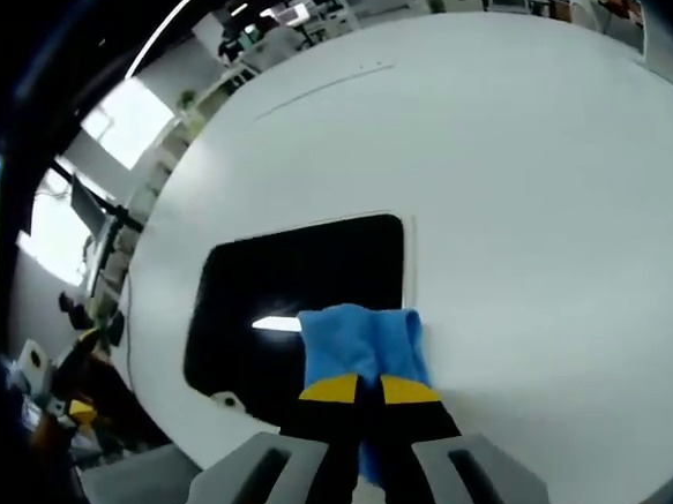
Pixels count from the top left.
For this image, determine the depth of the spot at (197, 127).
About 119.0 in.
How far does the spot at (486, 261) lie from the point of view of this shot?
About 5.1 in.
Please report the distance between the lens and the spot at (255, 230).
About 9.7 in.
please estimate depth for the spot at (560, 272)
About 4.0 in.
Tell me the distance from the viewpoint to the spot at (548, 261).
About 4.2 in.
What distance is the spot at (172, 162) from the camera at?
About 143.4 in.
